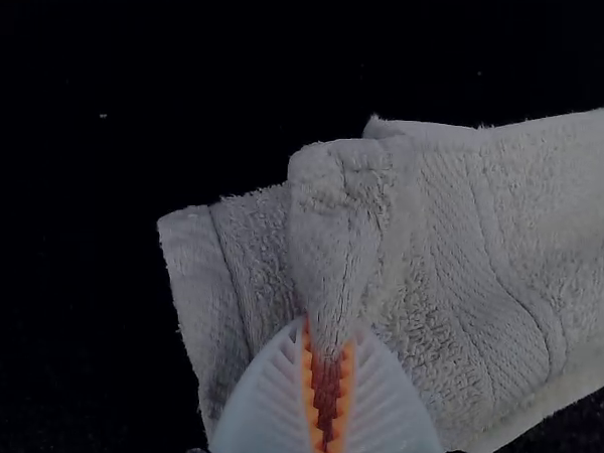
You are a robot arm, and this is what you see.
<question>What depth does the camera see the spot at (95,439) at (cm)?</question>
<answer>13.6</answer>
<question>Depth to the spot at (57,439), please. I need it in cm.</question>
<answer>13.3</answer>
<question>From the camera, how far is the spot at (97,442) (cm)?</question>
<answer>13.5</answer>
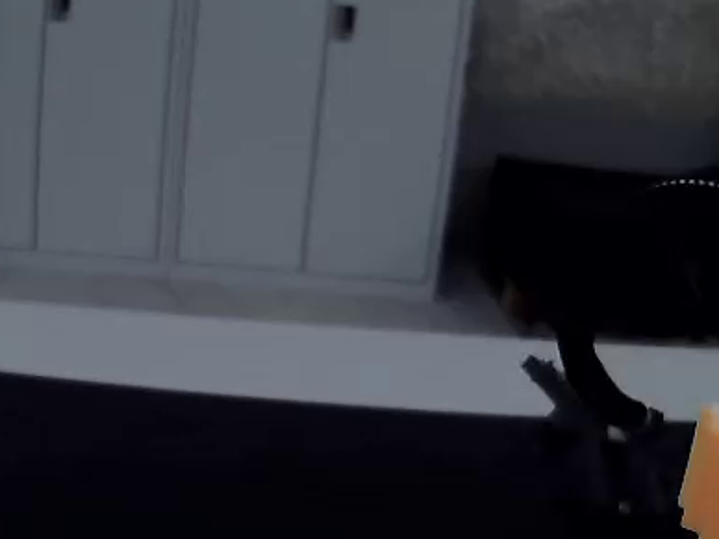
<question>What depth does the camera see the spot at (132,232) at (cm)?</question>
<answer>362.6</answer>
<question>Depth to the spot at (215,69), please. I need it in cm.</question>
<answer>346.6</answer>
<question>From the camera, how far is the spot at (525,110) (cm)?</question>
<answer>413.9</answer>
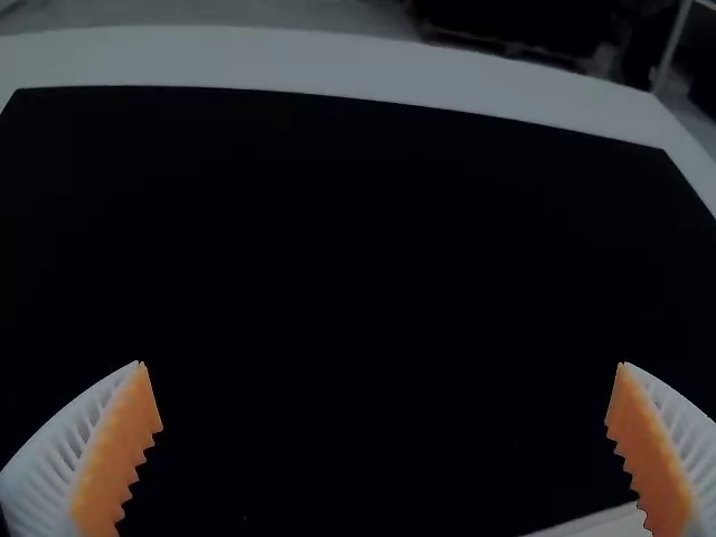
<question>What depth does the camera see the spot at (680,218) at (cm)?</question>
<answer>75.3</answer>
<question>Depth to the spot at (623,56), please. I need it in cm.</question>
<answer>327.4</answer>
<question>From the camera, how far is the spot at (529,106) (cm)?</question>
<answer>89.0</answer>
